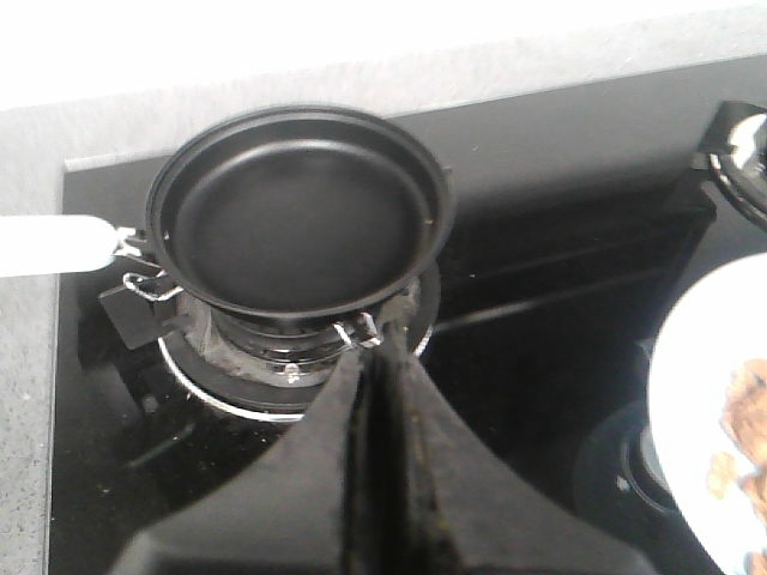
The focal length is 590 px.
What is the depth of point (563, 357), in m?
0.362
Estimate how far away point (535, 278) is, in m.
0.399
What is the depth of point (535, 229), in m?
0.426
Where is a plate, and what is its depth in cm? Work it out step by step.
Location: (714, 328)
Opposite edges: (707, 276), (707, 551)
Apparent span = 551 − 276 = 275 px
True span ≈ 12.8 cm
Distance from the camera = focal length × true span / apparent span = 590 × 12.8 / 275 = 27.5 cm
